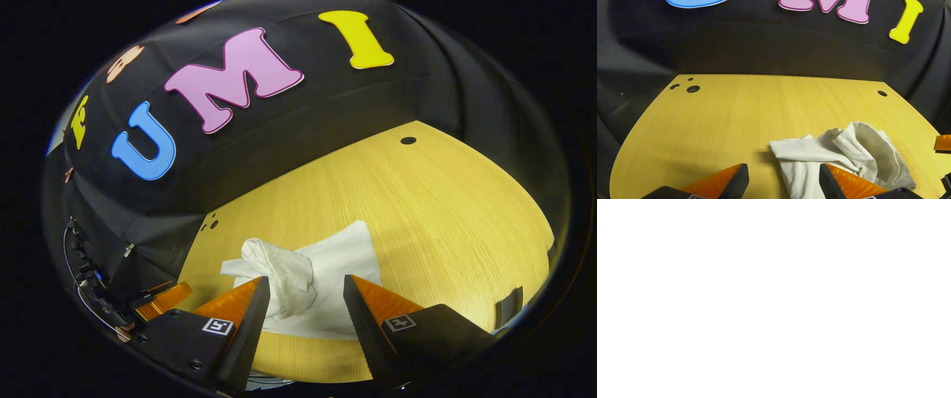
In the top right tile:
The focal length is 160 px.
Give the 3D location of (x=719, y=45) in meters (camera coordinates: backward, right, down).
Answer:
(-0.505, -0.204, -0.223)

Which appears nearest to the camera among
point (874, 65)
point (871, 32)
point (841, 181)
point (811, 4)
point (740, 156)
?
point (841, 181)

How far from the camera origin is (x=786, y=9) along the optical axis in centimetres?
39.9

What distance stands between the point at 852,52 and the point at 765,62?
0.361m

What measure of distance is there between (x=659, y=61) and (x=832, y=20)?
0.722m

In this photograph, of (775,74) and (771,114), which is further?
(775,74)

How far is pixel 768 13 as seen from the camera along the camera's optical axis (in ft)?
1.343

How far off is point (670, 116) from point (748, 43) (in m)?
0.383

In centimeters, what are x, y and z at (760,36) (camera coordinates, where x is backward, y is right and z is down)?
(-48.7, -5.0, -24.5)

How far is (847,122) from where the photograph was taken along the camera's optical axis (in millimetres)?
421

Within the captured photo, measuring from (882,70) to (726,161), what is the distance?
0.806m

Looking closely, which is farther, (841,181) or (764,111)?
(764,111)

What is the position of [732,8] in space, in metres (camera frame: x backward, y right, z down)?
(-0.384, -0.136, -0.317)

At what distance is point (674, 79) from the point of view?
578 millimetres

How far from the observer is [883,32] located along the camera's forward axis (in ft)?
1.491

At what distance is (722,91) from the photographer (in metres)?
0.528

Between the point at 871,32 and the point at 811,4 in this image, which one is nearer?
the point at 811,4

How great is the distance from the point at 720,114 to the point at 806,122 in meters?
0.249

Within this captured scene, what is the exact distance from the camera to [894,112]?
18.66 inches

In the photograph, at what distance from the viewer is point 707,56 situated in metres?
0.545

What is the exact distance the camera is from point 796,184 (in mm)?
217

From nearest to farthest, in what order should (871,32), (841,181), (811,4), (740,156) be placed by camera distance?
(841,181) → (740,156) → (811,4) → (871,32)
